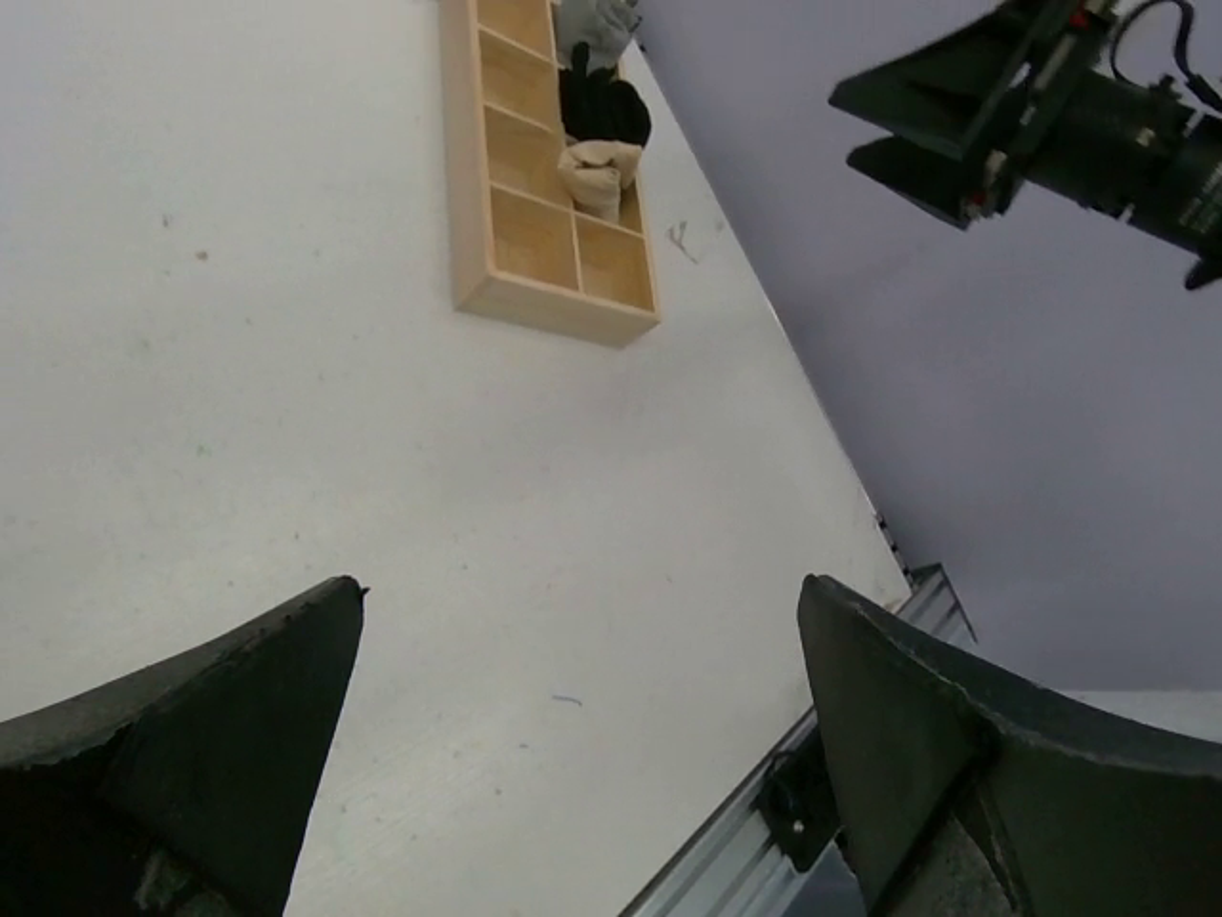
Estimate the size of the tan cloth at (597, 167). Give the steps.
Physical size ≈ 5.3 cm
Opposite edges: (585, 210), (605, 142)
Size in the image = √((605 - 585)² + (210 - 142)²) = 71 px
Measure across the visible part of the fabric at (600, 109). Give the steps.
Physical size ≈ 9.1 cm
Opposite edges: (560, 73), (640, 146)
Size in the image = √((640 - 560)² + (146 - 73)²) = 108 px
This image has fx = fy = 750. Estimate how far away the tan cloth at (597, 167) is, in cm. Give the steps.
Distance = focal length × physical size / size in the image = 750 × 5.3 / 71 = 56.0 cm
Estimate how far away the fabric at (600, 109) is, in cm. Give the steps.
Distance = focal length × physical size / size in the image = 750 × 9.1 / 108 = 63.2 cm
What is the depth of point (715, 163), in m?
0.847
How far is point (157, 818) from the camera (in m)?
0.081
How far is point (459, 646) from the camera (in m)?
0.472
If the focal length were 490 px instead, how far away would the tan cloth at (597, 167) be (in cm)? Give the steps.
Distance = focal length × physical size / size in the image = 490 × 5.3 / 71 = 36.6 cm
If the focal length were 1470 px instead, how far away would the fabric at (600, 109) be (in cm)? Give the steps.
Distance = focal length × physical size / size in the image = 1470 × 9.1 / 108 = 123.9 cm
